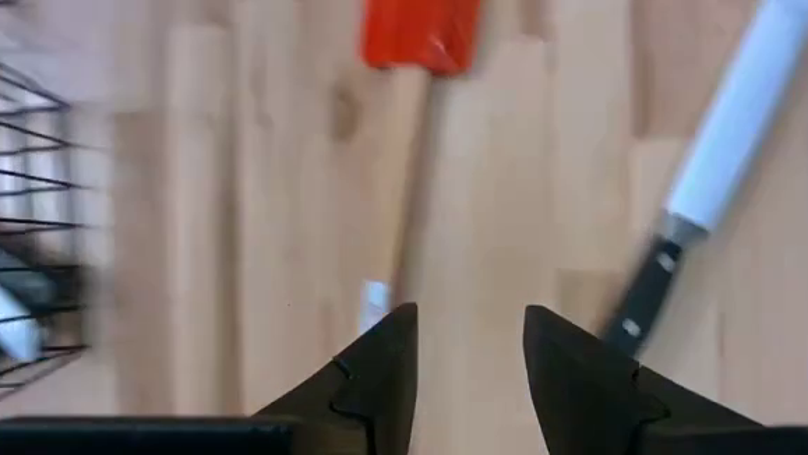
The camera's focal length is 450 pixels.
If the gripper wants to steer clear of the pale wooden handle at (205,384), which way should it move laterally?
right
Judging by the picture, is the gripper right of the black handle at (627,330) or left of it?
left
